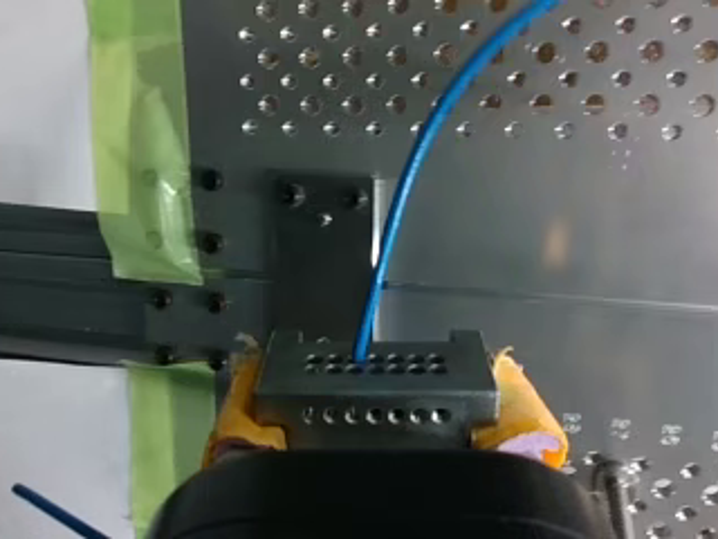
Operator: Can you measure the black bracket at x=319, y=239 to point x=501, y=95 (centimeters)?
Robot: 10.0 centimeters
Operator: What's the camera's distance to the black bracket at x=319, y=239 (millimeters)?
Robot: 310 millimeters
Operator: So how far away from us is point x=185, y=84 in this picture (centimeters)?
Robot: 32.0 centimeters
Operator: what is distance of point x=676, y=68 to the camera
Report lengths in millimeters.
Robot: 261 millimeters
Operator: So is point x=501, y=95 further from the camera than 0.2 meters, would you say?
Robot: yes
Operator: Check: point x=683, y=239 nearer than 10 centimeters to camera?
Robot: no
